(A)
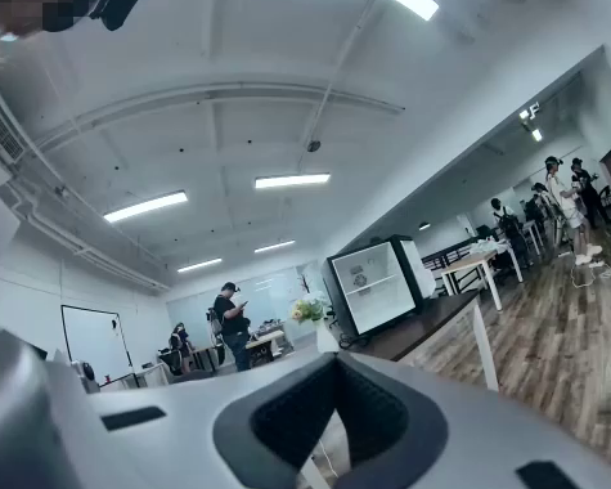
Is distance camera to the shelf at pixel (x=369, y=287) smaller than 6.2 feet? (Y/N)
Y

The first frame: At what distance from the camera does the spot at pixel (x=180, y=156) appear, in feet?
9.3 feet

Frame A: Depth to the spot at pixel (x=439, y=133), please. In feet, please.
7.5 feet

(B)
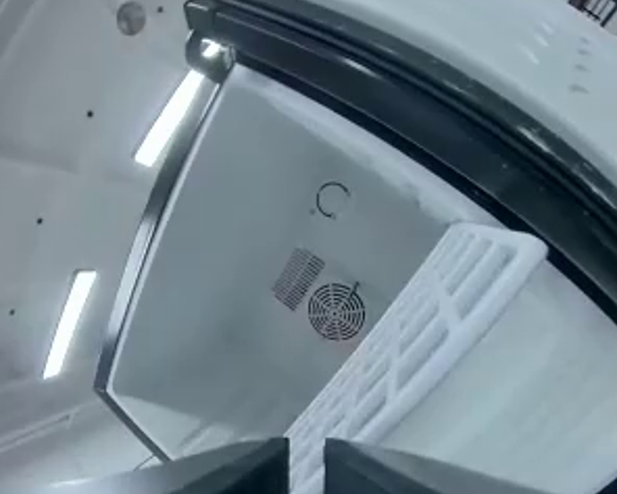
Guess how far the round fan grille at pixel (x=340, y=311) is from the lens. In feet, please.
1.4 feet

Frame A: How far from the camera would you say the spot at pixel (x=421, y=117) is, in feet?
8.1 feet

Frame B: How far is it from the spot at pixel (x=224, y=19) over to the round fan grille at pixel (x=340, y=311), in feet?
1.2 feet

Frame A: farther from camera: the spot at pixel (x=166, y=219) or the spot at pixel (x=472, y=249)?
The spot at pixel (x=166, y=219)

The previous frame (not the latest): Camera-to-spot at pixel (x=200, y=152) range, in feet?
9.6 feet

